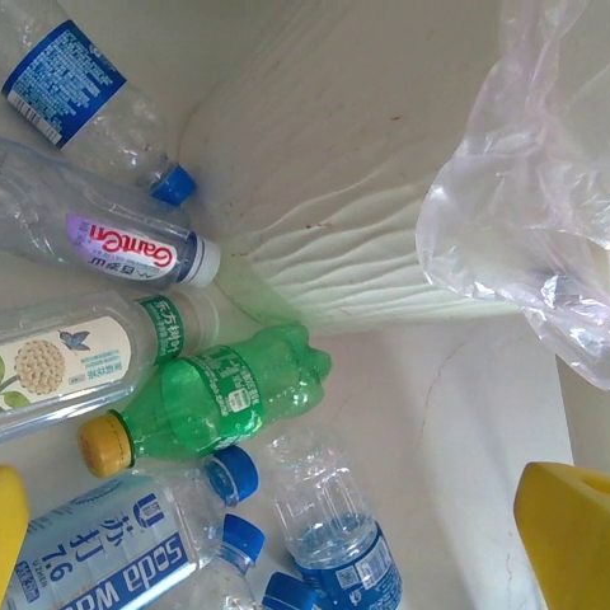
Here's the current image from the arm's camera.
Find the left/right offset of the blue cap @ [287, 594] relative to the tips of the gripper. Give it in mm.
Right: 14mm
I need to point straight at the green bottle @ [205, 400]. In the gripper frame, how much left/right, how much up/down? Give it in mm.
Left: 33mm, down: 91mm
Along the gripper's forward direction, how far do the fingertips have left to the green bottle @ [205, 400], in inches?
5.9in
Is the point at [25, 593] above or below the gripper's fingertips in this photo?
Below
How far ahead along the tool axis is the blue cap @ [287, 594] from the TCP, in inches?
5.0in
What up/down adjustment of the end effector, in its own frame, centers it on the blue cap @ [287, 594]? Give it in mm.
Down: 218mm
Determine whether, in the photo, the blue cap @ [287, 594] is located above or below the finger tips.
Below
